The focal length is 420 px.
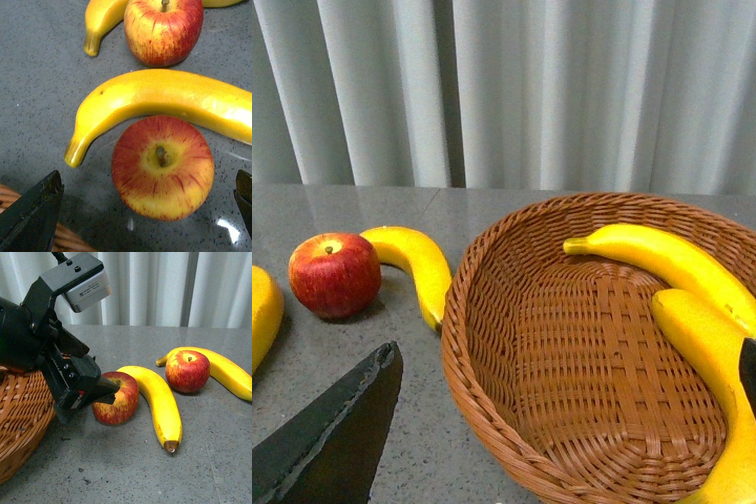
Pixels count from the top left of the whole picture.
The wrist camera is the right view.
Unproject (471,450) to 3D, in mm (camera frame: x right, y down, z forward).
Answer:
(-19, 120, 250)

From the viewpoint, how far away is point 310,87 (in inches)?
23.81

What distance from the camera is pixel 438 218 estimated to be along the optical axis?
1.772 ft

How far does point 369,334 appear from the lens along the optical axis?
13.51 inches

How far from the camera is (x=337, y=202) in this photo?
58.7cm

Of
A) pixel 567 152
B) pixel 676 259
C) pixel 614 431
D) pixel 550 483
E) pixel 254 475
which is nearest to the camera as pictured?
pixel 254 475

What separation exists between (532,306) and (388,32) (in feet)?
1.478

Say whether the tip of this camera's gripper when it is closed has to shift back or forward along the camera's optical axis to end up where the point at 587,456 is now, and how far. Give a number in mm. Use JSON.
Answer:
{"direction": "forward", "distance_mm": 132}

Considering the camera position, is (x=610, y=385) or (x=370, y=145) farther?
(x=370, y=145)

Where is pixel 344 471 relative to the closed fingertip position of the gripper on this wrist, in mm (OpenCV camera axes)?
(-42, 17, -23)

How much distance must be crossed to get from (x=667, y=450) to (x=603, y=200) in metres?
0.243

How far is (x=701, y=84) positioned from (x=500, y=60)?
282 millimetres

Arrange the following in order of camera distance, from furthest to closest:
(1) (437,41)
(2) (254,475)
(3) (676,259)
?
(1) (437,41)
(3) (676,259)
(2) (254,475)

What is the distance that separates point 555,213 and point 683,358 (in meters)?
0.177

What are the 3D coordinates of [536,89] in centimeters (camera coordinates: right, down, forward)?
(4.5, -22.6, 58.3)

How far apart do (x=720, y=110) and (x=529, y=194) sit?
0.955 ft

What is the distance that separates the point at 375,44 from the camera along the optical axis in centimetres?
58.5

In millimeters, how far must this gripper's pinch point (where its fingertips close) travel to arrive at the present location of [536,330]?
228

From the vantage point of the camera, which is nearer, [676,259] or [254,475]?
[254,475]

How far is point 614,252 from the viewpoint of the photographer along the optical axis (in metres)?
0.388

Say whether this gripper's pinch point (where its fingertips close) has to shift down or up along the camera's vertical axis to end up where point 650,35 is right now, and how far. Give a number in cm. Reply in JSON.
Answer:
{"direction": "up", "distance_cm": 29.7}

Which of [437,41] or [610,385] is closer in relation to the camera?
[610,385]

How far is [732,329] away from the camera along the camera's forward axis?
26.6cm

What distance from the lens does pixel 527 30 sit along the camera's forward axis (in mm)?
550

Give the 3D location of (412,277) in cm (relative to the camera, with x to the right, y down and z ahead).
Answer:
(-8.3, 2.4, 38.5)

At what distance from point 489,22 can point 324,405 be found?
0.566 metres

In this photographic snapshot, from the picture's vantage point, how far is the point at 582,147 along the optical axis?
2.089 ft
